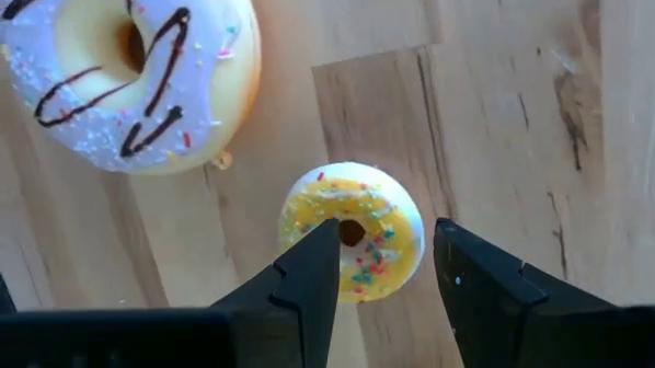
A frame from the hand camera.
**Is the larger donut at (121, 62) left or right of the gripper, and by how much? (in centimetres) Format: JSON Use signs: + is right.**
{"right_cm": -8.6}

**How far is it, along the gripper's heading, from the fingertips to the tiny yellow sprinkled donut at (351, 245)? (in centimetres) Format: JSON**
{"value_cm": 0.6}

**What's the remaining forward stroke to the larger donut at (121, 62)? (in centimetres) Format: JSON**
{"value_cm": 2.3}

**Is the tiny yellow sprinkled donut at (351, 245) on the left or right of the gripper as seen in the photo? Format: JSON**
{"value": "left"}

